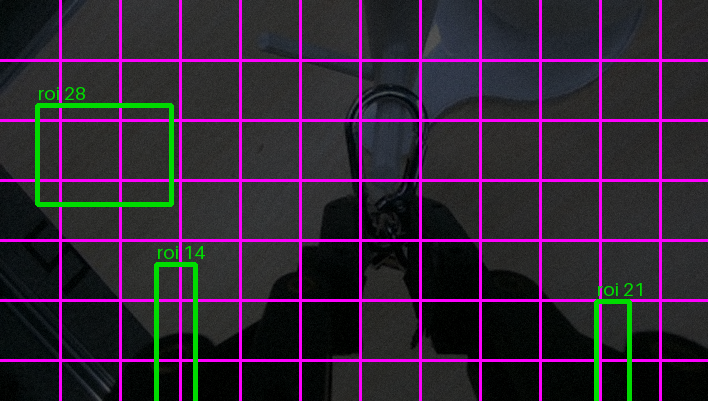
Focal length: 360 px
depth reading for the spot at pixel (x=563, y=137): 0.288 m.
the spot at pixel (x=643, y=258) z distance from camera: 0.286 m.
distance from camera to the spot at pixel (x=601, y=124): 0.285 m.
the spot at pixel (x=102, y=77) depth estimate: 0.320 m.
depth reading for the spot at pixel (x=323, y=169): 0.305 m.
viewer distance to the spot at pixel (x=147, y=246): 0.321 m.
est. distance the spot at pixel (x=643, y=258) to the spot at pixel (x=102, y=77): 0.481 m.
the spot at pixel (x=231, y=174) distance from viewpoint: 0.313 m.
